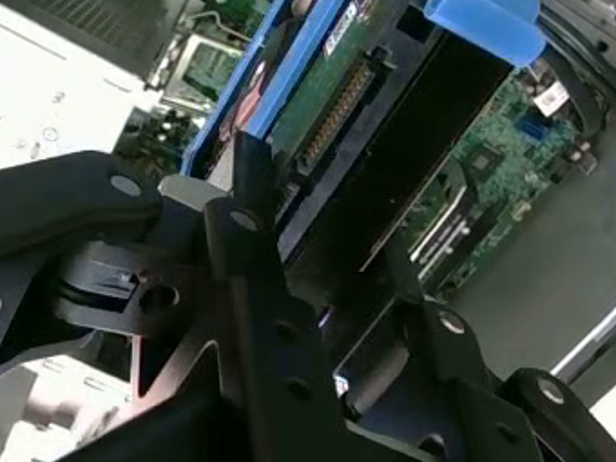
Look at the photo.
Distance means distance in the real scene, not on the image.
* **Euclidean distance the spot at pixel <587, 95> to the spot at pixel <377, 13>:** 27.3 centimeters.
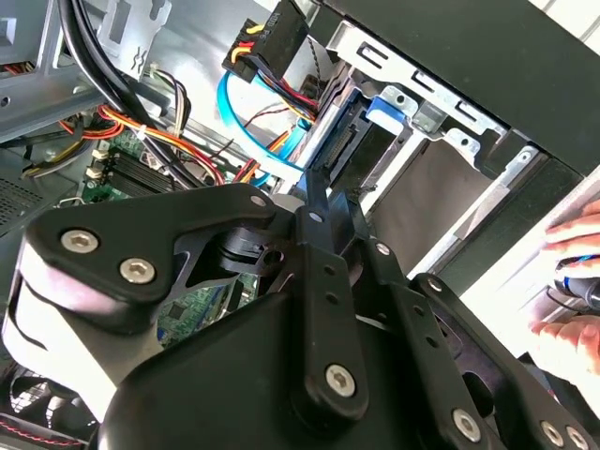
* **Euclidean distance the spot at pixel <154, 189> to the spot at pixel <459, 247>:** 27.3 centimeters.
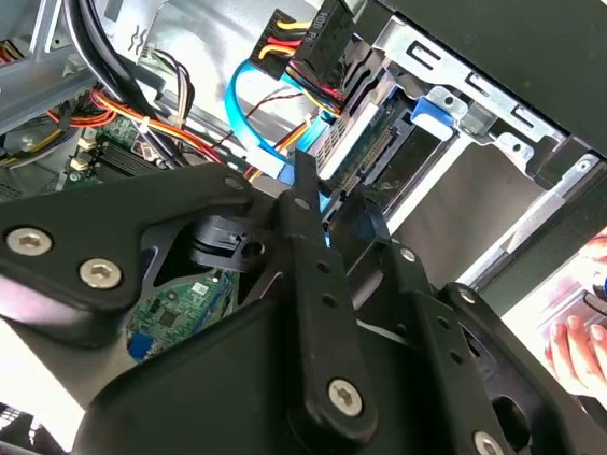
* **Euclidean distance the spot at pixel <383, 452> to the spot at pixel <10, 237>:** 6.7 centimeters.
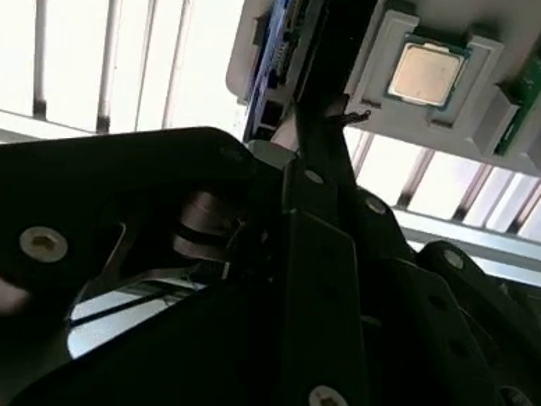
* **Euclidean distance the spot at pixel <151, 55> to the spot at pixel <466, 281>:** 24.8 centimeters.
